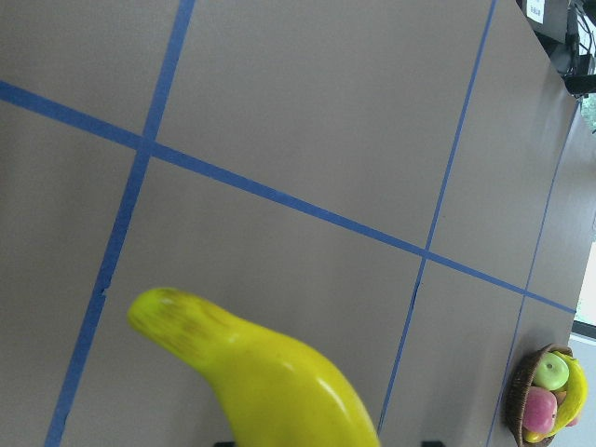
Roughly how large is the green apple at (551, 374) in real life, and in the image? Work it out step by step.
Actual size: about 6.8 cm
Opposite edges: (545, 387), (560, 357)
Apparent size = sqrt((560 - 545)^2 + (387 - 357)^2) = 34 px
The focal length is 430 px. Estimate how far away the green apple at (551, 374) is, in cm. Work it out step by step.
Depth = focal length * actual size / apparent size = 430 * 6.8 / 34 = 86.0 cm
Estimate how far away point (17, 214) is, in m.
0.251
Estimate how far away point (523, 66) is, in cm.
67.9
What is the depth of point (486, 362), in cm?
75.8
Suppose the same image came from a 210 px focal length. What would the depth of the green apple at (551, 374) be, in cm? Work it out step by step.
Depth = focal length * actual size / apparent size = 210 * 6.8 / 34 = 42.0 cm
